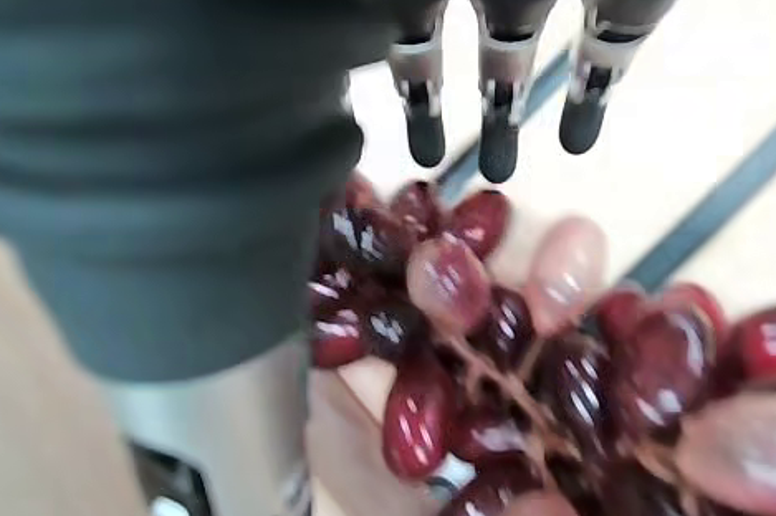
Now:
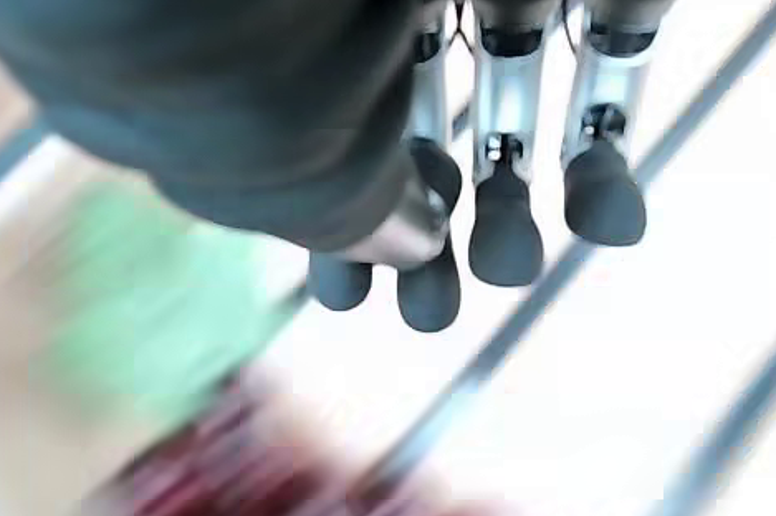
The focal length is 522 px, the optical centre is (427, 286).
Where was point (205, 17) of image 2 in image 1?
on the gripper
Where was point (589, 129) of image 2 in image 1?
moved
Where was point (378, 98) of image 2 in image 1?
on the gripper
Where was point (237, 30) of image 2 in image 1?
on the gripper
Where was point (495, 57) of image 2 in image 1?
on the gripper
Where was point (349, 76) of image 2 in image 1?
on the gripper
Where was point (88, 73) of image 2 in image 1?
on the gripper
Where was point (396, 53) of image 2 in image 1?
on the gripper
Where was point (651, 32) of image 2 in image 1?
on the gripper
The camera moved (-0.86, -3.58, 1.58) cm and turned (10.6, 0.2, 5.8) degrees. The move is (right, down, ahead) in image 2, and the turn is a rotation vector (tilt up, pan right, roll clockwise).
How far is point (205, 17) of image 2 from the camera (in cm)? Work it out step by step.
Same point in image 1: it moves with the camera, so can't triangulate
Depth by eye ≈ 4.1 cm
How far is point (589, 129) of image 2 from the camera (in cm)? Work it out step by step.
Same point in image 1: it moved, so can't triangulate
Depth by eye ≈ 12.8 cm
